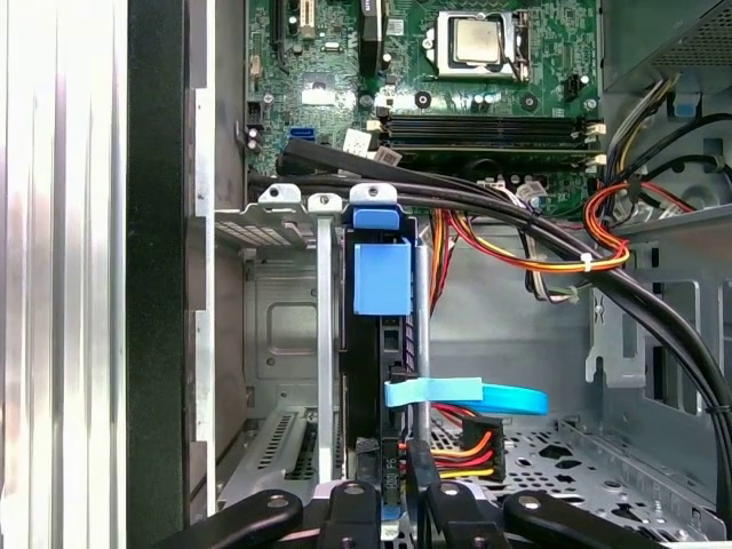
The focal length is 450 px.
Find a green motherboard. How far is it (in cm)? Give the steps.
Location: (309, 90)
Opposite edges: (246, 86), (597, 86)
Size in pixels = 597 - 246 = 351 px
Physical size ≈ 24.5 cm
Distance from the camera = focal length × physical size / size in pixels = 450 × 24.5 / 351 = 31.4 cm
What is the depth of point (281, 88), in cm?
30.6
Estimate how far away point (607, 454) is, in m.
0.252
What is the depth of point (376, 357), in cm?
17.0
